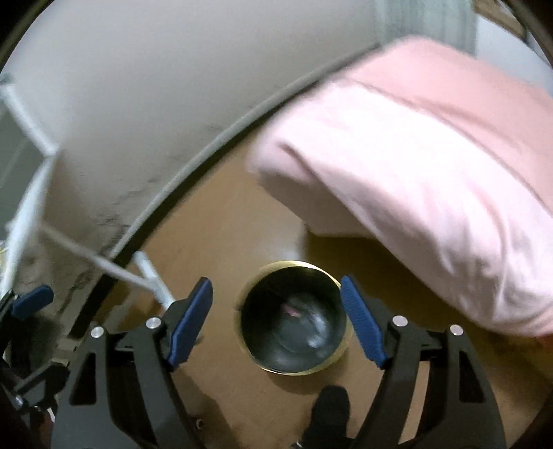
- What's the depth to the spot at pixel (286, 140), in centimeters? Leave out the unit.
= 32.8
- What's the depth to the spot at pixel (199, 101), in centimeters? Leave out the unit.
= 75.4
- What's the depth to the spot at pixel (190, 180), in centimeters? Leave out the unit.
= 93.1
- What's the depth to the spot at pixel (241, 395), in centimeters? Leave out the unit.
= 50.2
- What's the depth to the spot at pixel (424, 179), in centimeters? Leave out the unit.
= 26.0
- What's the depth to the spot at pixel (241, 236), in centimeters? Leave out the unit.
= 78.0
